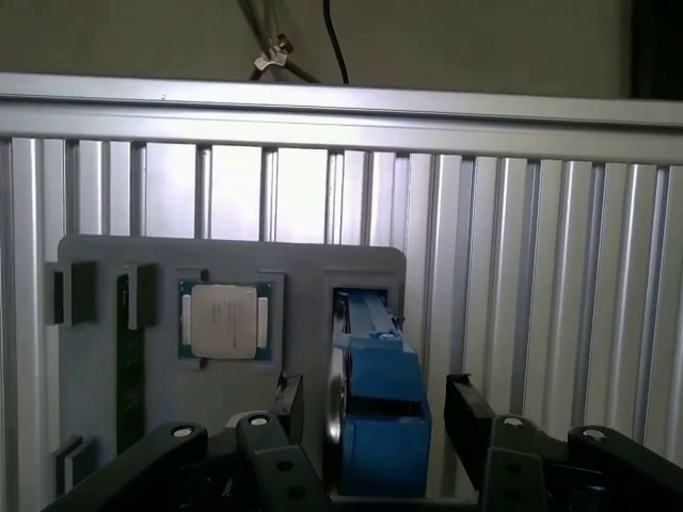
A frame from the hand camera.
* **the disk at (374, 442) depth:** 0.099 m
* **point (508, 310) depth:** 0.258 m
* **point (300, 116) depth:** 0.250 m
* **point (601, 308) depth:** 0.259 m
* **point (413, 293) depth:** 0.257 m
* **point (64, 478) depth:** 0.235 m
